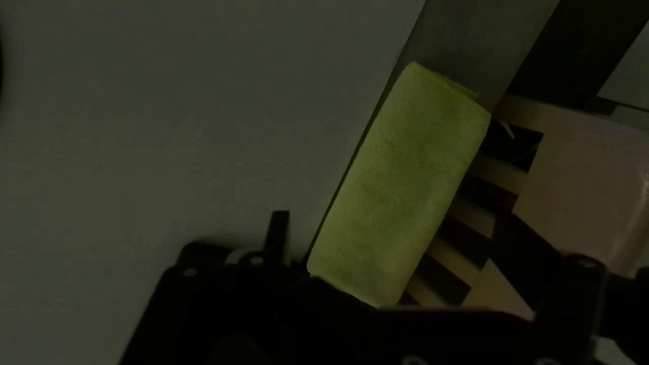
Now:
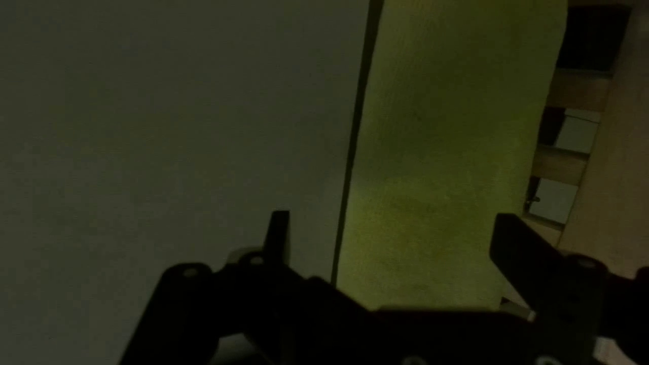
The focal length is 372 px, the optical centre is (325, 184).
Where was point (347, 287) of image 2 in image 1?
[326, 233]
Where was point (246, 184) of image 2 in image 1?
[296, 145]
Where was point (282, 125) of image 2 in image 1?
[325, 123]
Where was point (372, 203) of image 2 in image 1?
[356, 185]
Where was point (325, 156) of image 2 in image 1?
[340, 149]
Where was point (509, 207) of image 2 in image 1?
[432, 219]
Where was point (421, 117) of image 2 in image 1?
[396, 147]
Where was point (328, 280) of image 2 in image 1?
[315, 225]
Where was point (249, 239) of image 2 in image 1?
[285, 176]
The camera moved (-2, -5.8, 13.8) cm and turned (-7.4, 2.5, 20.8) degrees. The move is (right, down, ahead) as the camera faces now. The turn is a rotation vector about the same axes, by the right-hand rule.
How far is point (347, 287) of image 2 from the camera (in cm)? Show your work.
Same point in image 1: (326, 233)
Lens distortion: small
Without the rotation = (326, 233) rotated by (7.4, -2.5, -20.8) degrees = (319, 185)
Disparity in y = 185 - 287 = -102 px
Pixels from centre = 185 - 184 = 1 px
Depth = (focal length * move down - pixels from centre * move ahead) / disparity = (372 * (-5.8) - 1 * 13.8) / (-102) = (-2157.6 - 13.8) / (-102) = -2171.4 / (-102) = 21.3 cm
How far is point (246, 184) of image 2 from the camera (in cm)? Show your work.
Same point in image 1: (296, 145)
Lens distortion: small
Without the rotation = (296, 145) rotated by (7.4, -2.5, -20.8) degrees = (258, 112)
Disparity in y = 112 - 184 = -72 px
Pixels from centre = 112 - 184 = -72 px
Depth = (focal length * move down - pixels from centre * move ahead) / disparity = (372 * (-5.8) - (-72) * 13.8) / (-72) = (-2157.6 - (-993.6)) / (-72) = -1164 / (-72) = 16.2 cm
